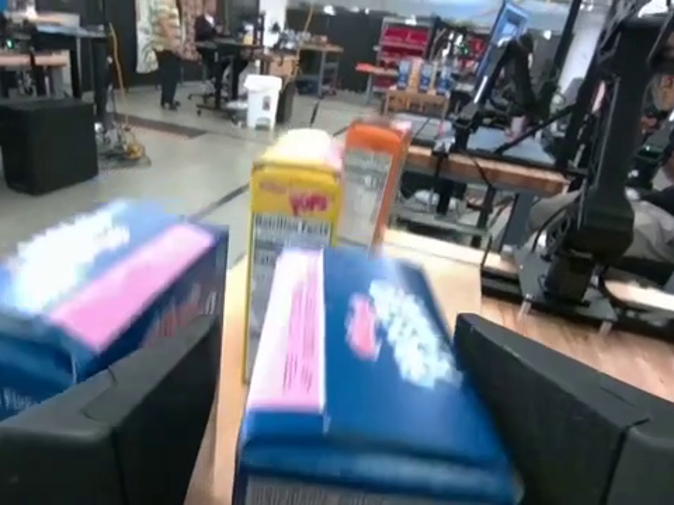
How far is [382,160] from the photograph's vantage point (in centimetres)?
33.3

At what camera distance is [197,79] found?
19.630 ft

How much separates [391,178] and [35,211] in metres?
3.07

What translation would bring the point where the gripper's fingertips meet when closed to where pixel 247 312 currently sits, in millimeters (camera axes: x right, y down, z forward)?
(-47, 10, 118)

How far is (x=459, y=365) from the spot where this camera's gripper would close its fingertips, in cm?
2.7

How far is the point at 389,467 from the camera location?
0.237 feet

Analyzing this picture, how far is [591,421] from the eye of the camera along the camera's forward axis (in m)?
0.07

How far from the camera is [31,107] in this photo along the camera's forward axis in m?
2.79

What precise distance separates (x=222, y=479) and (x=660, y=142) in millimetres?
1870

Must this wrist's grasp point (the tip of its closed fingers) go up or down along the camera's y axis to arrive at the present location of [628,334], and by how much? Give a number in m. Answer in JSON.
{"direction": "down", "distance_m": 0.097}

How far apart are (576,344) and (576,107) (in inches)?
53.48

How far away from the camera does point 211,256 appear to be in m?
0.12

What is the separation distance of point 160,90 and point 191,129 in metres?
1.24

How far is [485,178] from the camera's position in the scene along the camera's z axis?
1.68 meters

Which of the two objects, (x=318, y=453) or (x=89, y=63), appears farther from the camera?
(x=89, y=63)

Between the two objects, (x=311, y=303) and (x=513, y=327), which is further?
(x=513, y=327)

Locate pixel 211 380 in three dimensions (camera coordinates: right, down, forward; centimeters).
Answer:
(-2.7, 2.7, 9.5)

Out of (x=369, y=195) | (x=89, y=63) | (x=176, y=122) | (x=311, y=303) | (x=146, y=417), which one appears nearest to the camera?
(x=146, y=417)

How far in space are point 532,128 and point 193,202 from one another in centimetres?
234.2

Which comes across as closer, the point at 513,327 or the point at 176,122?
the point at 513,327

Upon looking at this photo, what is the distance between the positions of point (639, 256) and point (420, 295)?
2.22m

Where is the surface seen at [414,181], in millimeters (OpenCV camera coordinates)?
(565, -524, 3417)

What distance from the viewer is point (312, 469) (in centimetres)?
7.0

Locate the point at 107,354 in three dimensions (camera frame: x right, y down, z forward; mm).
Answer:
(-41, 18, 78)

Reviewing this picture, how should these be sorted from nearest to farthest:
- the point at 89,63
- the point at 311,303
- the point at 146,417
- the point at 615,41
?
the point at 146,417 → the point at 311,303 → the point at 615,41 → the point at 89,63

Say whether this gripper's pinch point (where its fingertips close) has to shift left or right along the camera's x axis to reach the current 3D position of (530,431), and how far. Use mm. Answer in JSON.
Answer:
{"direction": "right", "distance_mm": 31}

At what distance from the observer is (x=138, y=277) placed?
0.10m
